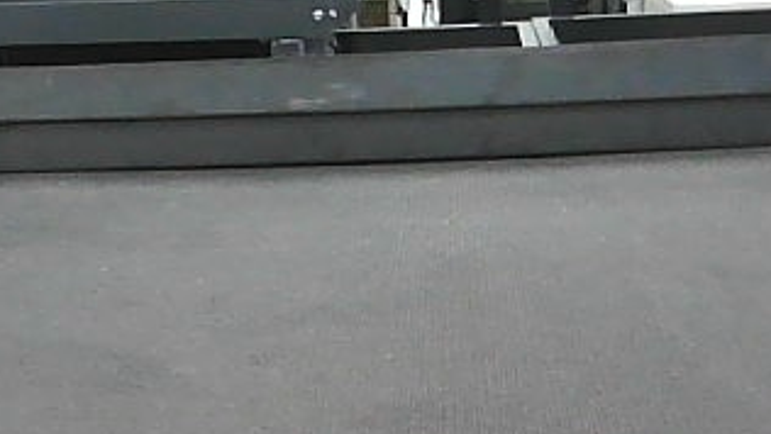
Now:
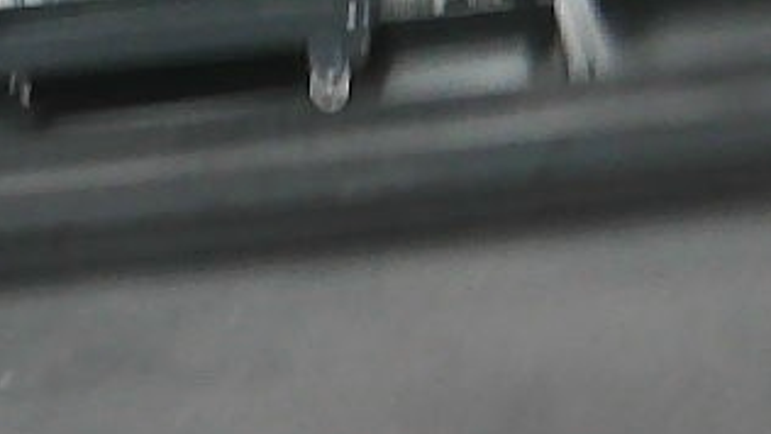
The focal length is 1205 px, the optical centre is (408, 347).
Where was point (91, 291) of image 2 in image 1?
[27, 185]
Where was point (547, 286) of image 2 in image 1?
[484, 197]
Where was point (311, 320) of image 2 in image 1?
[245, 211]
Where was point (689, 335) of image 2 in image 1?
[619, 231]
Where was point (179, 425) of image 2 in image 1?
[99, 275]
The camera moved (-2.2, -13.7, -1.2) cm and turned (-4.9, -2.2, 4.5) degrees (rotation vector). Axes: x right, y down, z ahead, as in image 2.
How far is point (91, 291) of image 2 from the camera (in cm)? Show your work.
In image 1: (27, 185)
Lens distortion: small
Without the rotation = (27, 185) rotated by (4.9, 2.2, -4.5) degrees = (57, 110)
Shift in y = 110 − 291 = -181 px
Pixels from centre = 110 − 347 = -237 px
Depth = (focal length × move down − pixels from centre × move ahead) / shift = (1205 × (-13.7) − (-237) × (-1.2)) / (-181) = (-16508.5 − 284.4) / (-181) = -16792.9 / (-181) = 92.8 cm
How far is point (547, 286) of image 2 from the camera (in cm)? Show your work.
In image 1: (484, 197)
Lens distortion: small
Without the rotation = (484, 197) rotated by (4.9, 2.2, -4.5) degrees = (516, 83)
Shift in y = 83 − 286 = -203 px
Pixels from centre = 83 − 347 = -264 px
Depth = (focal length × move down − pixels from centre × move ahead) / shift = (1205 × (-13.7) − (-264) × (-1.2)) / (-203) = (-16508.5 − 316.8) / (-203) = -16825.3 / (-203) = 82.9 cm
